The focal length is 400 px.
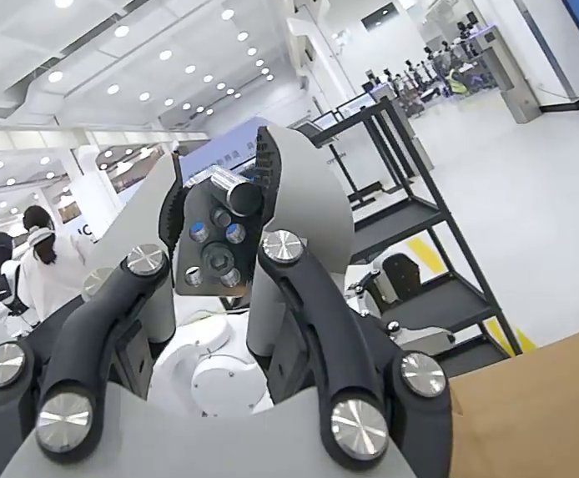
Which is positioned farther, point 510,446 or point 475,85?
point 475,85

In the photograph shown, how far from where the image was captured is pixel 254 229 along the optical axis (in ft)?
0.385

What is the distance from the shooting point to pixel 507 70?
305.2 cm

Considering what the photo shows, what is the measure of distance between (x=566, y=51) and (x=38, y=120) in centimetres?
559.3

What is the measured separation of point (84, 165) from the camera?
5.013 metres

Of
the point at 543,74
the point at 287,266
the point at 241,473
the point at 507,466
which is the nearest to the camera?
the point at 241,473

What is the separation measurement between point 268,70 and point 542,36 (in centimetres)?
325.9

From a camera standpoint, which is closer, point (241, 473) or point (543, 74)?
point (241, 473)

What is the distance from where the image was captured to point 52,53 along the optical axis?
383.9 cm

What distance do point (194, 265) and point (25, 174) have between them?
6.295 meters

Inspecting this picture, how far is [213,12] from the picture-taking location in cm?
463.3

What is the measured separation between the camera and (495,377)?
0.592m

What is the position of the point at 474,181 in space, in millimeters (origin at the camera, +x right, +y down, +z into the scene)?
(1437, -460, 3194)

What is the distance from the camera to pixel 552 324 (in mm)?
1627

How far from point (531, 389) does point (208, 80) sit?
520.5 centimetres

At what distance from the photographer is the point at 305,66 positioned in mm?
4681

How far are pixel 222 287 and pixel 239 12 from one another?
5451 millimetres

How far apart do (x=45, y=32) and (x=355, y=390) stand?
15.451ft

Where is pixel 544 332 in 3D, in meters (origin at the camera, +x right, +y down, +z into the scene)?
(0.927, 0.327, 1.624)

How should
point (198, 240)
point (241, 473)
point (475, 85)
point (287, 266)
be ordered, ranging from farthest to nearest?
point (475, 85) → point (198, 240) → point (287, 266) → point (241, 473)

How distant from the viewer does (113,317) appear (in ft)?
0.256

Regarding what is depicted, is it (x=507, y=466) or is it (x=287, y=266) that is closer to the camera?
(x=287, y=266)

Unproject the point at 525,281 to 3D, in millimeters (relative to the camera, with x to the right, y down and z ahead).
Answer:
(1031, 171, 1908)
